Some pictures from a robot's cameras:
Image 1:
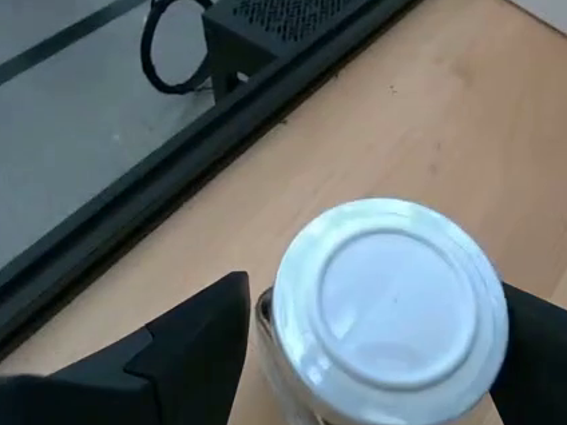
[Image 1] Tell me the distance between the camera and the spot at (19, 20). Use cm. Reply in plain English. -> 141.0cm.
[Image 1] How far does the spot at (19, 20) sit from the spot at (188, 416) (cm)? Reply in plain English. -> Roughly 168.2cm in a straight line.
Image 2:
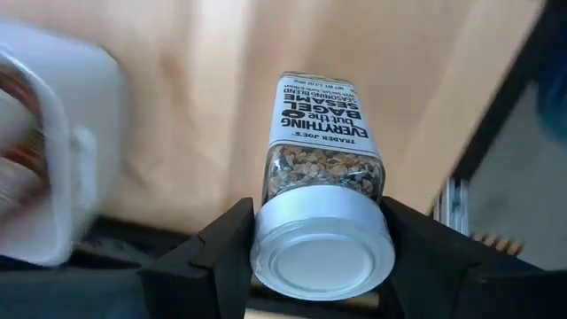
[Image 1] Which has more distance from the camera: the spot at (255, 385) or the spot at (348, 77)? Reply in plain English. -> The farther one is the spot at (348, 77).
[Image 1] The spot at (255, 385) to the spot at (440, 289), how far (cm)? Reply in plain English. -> Close to 11.0cm.
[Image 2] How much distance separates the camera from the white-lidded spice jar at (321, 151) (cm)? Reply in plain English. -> Roughly 9.4cm.
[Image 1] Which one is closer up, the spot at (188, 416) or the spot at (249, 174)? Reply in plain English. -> Looks like the spot at (188, 416).
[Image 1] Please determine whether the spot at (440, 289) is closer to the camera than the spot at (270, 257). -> yes
